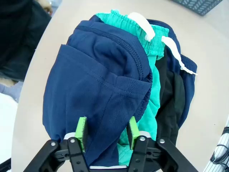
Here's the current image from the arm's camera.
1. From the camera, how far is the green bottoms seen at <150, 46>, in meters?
0.179
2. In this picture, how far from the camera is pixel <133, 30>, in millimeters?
167
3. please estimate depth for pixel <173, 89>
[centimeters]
23.9
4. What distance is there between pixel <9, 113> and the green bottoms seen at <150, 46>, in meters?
1.220
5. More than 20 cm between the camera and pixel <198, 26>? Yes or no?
Yes
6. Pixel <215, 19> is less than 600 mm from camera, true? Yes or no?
Yes
